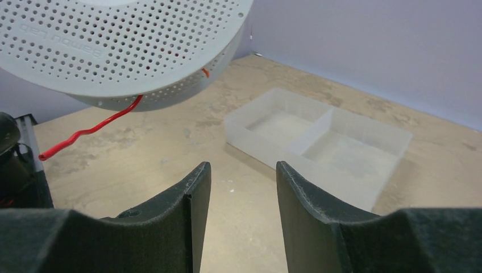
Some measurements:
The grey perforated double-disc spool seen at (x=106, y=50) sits 107 mm from the gripper's fingertips.
